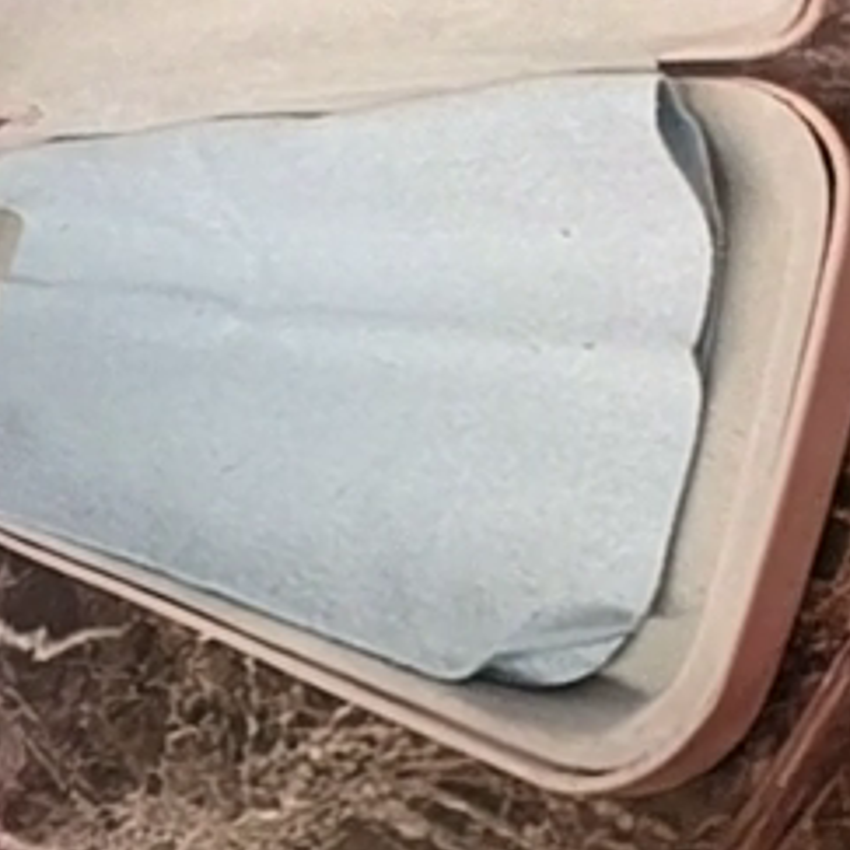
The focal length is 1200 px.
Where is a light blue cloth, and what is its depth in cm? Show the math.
Location: (351, 376)
Edge pixels: (287, 620), (334, 115)
Size in pixels = sqrt((334 - 287)^2 + (620 - 115)^2) = 507 px
Physical size ≈ 5.8 cm
Depth = focal length * physical size / size in pixels = 1200 * 5.8 / 507 = 13.7 cm
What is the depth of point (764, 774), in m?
0.105
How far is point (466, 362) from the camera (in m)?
0.130
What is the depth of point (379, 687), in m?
0.120
